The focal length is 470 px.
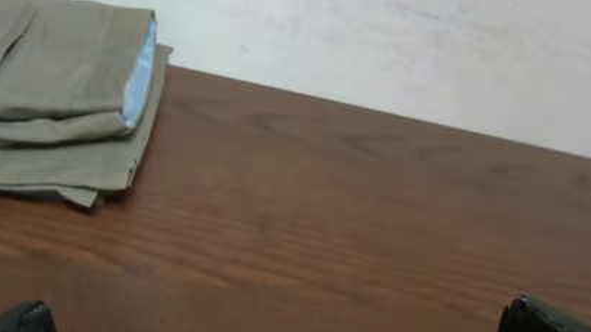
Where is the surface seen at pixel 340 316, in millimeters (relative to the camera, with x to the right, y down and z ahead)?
(31, 104, 330)

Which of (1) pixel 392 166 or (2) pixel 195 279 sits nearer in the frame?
(2) pixel 195 279

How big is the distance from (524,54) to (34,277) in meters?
0.613

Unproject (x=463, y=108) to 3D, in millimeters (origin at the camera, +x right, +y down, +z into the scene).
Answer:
(233, -81, 660)

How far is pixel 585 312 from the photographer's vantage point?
41.1 centimetres

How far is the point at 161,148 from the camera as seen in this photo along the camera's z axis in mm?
436

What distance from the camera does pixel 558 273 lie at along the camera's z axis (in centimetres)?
44.9

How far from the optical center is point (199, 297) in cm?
30.8

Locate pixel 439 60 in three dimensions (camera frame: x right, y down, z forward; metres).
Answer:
(0.187, -0.139, 0.618)

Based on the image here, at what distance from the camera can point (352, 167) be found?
50.6 cm

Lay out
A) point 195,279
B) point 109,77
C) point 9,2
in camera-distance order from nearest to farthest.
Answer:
1. point 195,279
2. point 109,77
3. point 9,2

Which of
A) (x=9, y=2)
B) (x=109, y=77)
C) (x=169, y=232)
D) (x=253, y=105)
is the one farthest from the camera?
(x=253, y=105)

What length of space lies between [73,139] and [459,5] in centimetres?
47.3

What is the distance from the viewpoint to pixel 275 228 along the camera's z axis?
1.275 ft

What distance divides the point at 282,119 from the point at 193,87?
0.113 metres

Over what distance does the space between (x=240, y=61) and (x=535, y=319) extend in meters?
0.549

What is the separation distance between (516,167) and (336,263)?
0.367 metres

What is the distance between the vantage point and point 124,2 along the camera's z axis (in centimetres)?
54.7

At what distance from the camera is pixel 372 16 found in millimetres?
581

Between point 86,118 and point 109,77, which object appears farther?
point 109,77

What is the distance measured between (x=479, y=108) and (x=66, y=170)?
1.776ft

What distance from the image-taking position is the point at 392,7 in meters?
0.577

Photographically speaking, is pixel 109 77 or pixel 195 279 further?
pixel 109 77
